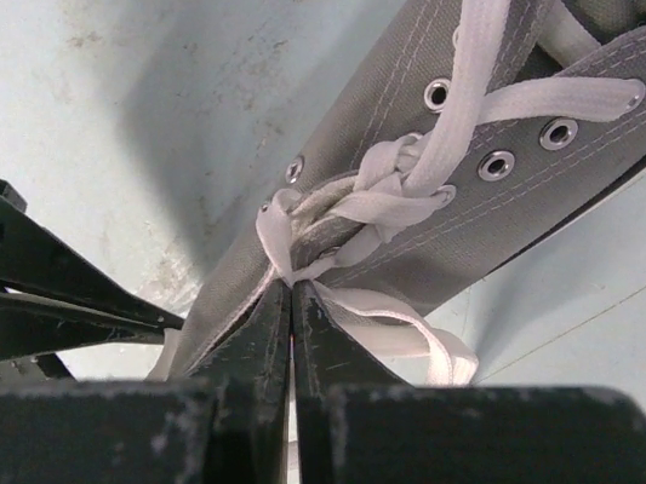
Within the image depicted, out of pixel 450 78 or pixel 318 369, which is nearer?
pixel 318 369

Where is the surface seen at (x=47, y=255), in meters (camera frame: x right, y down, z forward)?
(-0.088, 0.004, 0.162)

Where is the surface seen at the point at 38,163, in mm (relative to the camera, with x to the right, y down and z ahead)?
(-145, -40, 256)

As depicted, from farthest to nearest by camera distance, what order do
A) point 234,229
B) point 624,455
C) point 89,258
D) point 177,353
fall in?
1. point 89,258
2. point 234,229
3. point 177,353
4. point 624,455

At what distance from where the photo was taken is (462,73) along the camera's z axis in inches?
4.86

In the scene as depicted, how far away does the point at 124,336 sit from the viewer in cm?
19.9

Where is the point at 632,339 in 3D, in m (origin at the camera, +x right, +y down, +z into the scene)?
(0.108, 0.034, 0.189)

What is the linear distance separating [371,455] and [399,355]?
0.476ft

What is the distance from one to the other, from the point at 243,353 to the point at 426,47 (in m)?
0.095

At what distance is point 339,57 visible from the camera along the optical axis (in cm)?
19.0

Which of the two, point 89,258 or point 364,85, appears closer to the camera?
point 364,85

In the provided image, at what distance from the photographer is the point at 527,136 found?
0.436 feet

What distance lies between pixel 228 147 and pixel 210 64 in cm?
3.4

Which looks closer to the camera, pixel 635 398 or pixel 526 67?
pixel 526 67

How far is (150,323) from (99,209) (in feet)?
0.249

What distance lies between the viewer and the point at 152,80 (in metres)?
0.219

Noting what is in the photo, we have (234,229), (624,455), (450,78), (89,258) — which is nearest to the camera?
(624,455)

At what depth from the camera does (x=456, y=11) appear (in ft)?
0.434

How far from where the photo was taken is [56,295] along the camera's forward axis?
0.169 meters

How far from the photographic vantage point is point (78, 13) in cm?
22.0

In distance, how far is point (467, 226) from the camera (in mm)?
148

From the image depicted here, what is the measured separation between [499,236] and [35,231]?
0.137m

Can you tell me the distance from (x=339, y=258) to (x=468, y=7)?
71mm
